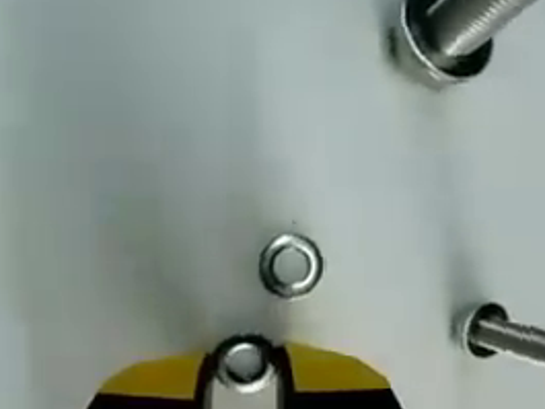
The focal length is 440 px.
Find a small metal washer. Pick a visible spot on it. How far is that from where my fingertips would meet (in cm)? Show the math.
Where the fingertips would meet: at (258, 335), depth ≈ 12.8 cm
Small metal washer: at (291, 241), depth ≈ 13.2 cm
Forward = object depth − fingertip depth = 13.2 − 12.8 = 0.4 cm
Right of the fingertips ≈ 1.0 cm
Down from the fingertips ≈ -3.0 cm
Distance = √(forward² + right² + down²) = √(0.4² + 1.0² + (-3.0)²) = 3.2 cm
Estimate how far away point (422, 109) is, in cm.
14.1
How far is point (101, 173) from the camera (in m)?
0.134
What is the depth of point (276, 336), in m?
0.127
